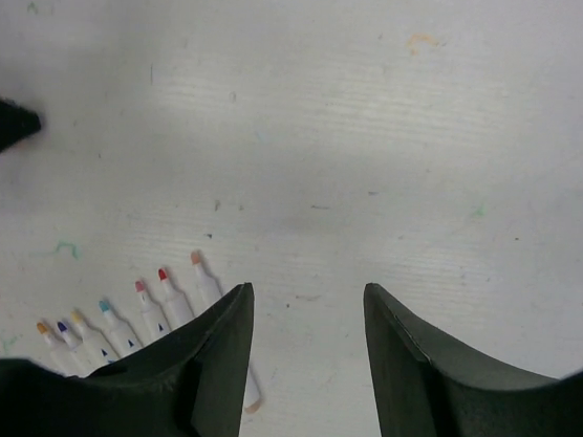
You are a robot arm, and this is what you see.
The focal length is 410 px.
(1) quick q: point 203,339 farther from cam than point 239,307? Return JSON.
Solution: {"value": false}
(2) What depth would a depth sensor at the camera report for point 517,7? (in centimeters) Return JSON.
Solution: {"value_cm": 21.6}
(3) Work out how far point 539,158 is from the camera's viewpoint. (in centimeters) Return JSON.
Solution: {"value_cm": 22.7}
